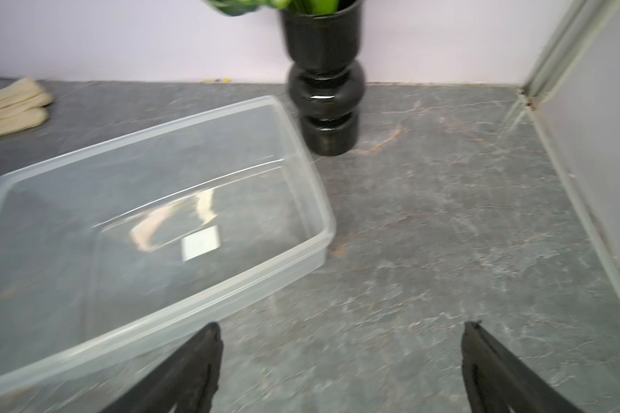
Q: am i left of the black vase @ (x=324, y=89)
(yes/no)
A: no
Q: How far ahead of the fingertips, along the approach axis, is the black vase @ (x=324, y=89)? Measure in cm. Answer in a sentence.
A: Projected onto the approach axis, the distance from the fingertips to the black vase @ (x=324, y=89) comes to 24.7 centimeters.
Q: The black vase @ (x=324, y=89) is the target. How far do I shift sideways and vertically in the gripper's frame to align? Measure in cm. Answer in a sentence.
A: To center the black vase @ (x=324, y=89) on the tool axis, the gripper moves 1.9 centimeters left and 6.8 centimeters up.
